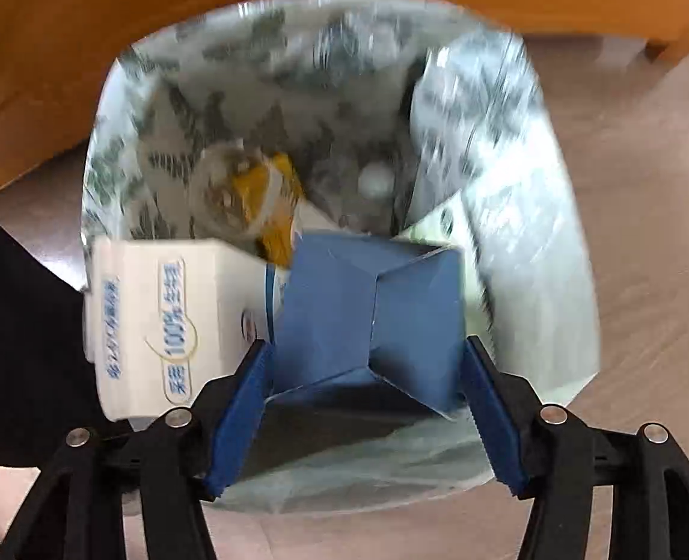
ok so the point at 212,174 and the point at 576,155, which one is further away from the camera in this shot -> the point at 576,155
distance camera the point at 624,150 -> 363 mm
Is the point at 386,454 more remote from the camera than the point at 295,151? -> nope
How far from the camera would you say the point at 237,9 is? -> 165 mm
Can you tell how far the point at 169,65 is from the camera? -> 190 mm
